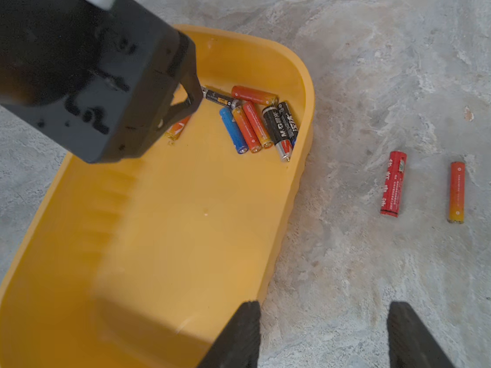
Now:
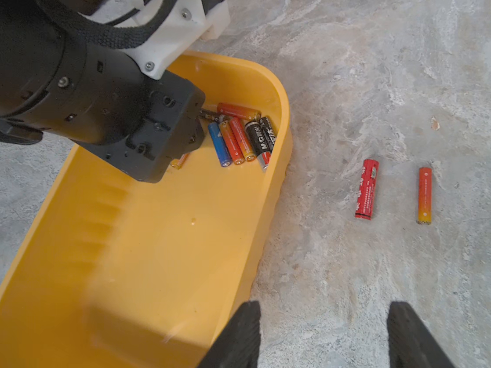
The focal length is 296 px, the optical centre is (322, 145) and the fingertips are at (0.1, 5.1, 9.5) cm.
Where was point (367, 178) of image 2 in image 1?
[395, 171]
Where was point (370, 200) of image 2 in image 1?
[397, 196]
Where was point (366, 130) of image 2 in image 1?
[392, 119]
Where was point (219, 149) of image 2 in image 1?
[233, 135]
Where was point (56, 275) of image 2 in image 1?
[63, 264]
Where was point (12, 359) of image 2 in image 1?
[17, 352]
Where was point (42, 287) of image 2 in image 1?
[48, 278]
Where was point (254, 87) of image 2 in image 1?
[272, 69]
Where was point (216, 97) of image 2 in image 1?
[230, 80]
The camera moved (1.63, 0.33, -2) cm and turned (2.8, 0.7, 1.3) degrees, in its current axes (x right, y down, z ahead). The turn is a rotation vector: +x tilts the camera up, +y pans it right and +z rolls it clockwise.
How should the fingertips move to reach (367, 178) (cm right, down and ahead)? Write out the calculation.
Match in image 1: (395, 171)
Lens distortion: small
With the camera's turn undone = (395, 171) rotated by (-2.8, -0.7, -1.3) degrees = (392, 184)
Parallax in x = 392 - 367 = 25 px
Pixels from centre = 392 - 322 = 70 px
Depth = (focal length * move right - pixels from centre * move ahead) / parallax = (296 * 1.63 - 70 * (-2)) / 25 = (482.48 - (-140)) / 25 = 622.48 / 25 = 24.9 cm
Right of the camera ≈ 3.8 cm
Down from the camera ≈ 2.6 cm
Offset = (right, down, depth) - fingertips = (3.8, 2.6, 24.9) - (0.1, 5.1, 9.5) = (3.7, -2.5, 15.4) cm
Between the fingers? no
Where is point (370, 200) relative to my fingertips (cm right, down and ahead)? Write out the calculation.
Match in image 1: (397, 196)
Lens distortion: small
With the camera's turn undone = (397, 196) rotated by (-2.8, -0.7, -1.3) degrees = (395, 209)
Parallax in x = 395 - 370 = 25 px
Pixels from centre = 395 - 322 = 73 px
Depth = (focal length * move right - pixels from centre * move ahead) / parallax = (296 * 1.63 - 73 * (-2)) / 25 = (482.48 - (-146)) / 25 = 628.48 / 25 = 25.1 cm
Right of the camera ≈ 4.1 cm
Down from the camera ≈ 4.4 cm
Offset = (right, down, depth) - fingertips = (4.1, 4.4, 25.1) - (0.1, 5.1, 9.5) = (4.0, -0.7, 15.6) cm
Between the fingers? no
